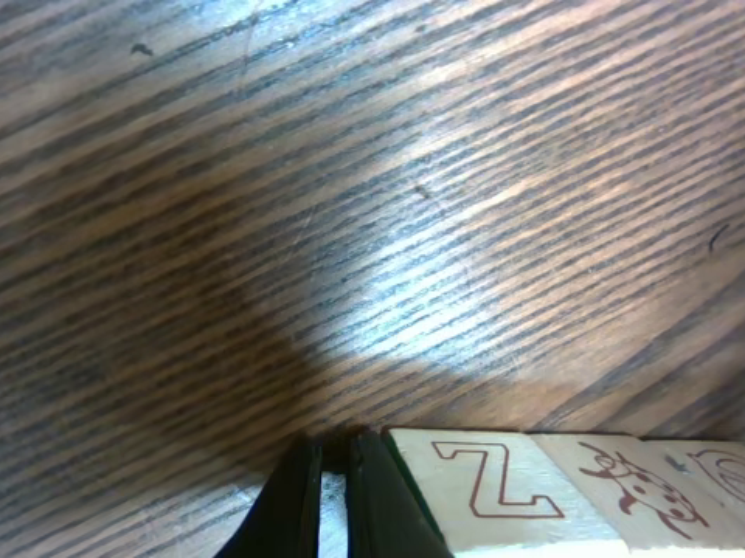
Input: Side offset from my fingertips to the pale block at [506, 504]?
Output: Maybe 1.2 inches to the right.
